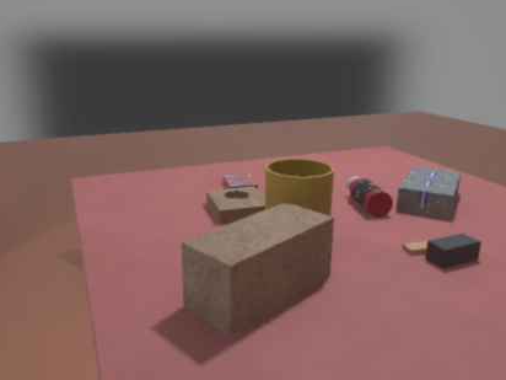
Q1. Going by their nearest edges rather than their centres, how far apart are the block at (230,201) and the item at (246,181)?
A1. 3.6 cm

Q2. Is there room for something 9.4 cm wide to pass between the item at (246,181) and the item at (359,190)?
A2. yes

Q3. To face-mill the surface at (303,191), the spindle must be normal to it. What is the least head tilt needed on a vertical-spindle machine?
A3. 90°

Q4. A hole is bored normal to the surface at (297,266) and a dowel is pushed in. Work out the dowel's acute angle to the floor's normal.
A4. 90°

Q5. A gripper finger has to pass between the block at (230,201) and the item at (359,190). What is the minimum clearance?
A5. 15.3 cm

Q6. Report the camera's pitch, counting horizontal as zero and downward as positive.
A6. 19°

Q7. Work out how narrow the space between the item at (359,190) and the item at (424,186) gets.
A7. 1.9 cm

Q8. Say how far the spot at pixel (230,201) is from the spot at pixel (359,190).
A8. 22.3 cm

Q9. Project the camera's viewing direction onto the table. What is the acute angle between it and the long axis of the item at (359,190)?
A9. 10°

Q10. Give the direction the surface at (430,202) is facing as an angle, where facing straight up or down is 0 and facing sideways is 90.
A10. 90°

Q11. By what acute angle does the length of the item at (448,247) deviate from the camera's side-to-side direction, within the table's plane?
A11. 26°

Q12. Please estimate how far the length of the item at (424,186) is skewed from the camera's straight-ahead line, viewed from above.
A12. 27°

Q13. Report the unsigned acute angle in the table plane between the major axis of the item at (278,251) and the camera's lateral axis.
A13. 47°

